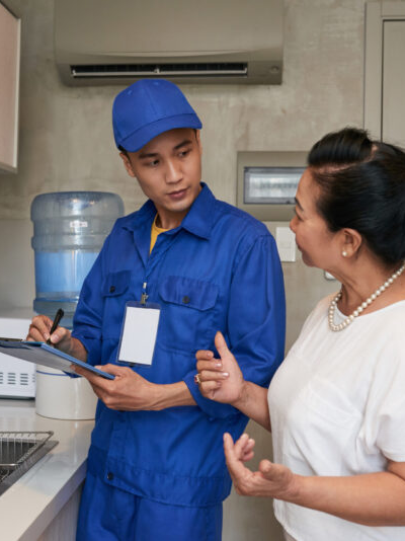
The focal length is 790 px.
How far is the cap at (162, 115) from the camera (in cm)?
157.0
